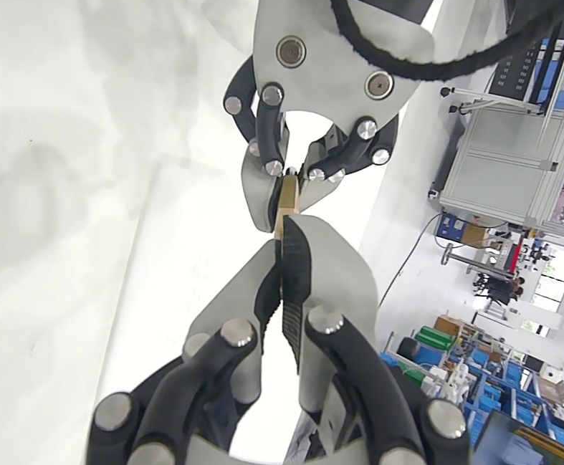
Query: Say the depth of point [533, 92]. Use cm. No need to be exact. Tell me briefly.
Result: From the viewpoint of this photo, point [533, 92] is 248 centimeters away.
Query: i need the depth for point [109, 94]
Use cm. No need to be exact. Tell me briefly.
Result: Looking through the camera, point [109, 94] is about 21 centimeters away.
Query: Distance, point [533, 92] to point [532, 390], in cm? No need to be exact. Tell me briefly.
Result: The actual distance between point [533, 92] and point [532, 390] is close to 452 centimeters.
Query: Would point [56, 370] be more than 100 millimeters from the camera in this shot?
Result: Yes
